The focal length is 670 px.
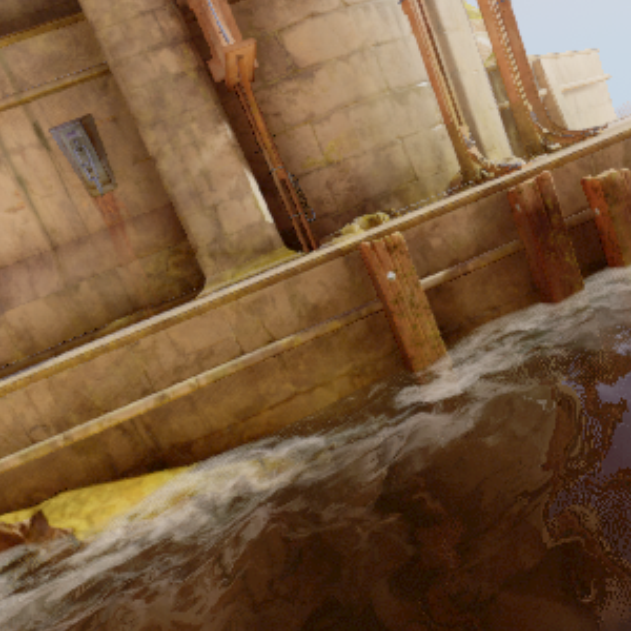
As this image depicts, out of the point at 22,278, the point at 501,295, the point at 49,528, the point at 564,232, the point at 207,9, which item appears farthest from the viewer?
the point at 22,278

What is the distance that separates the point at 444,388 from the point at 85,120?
5.95m

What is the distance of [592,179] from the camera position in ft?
23.3

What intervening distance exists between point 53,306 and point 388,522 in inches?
217

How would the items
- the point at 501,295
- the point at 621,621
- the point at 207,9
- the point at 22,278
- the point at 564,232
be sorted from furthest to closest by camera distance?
the point at 22,278 > the point at 207,9 > the point at 501,295 > the point at 564,232 > the point at 621,621

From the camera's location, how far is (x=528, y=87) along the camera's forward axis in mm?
11622

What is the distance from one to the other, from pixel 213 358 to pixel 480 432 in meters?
2.99

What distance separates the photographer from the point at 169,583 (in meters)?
6.56

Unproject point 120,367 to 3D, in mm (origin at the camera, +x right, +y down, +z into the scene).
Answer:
(-1903, 559, 7086)

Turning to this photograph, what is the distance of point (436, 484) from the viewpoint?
643 centimetres

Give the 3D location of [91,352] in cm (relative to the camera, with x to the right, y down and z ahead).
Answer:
(-216, 41, 702)

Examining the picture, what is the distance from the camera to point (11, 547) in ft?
22.7

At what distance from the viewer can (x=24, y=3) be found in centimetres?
961

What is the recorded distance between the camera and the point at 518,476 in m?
5.85

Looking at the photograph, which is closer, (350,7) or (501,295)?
(501,295)

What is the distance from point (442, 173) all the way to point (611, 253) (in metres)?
3.33

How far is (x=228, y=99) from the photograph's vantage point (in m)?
9.61

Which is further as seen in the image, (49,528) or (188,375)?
(188,375)

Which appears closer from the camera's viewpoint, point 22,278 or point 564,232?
point 564,232

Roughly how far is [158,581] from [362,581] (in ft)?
7.56

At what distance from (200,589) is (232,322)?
2660mm

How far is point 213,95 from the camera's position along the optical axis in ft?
30.4

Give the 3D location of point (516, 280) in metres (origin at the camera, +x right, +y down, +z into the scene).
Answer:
(2.28, -0.37, 7.42)
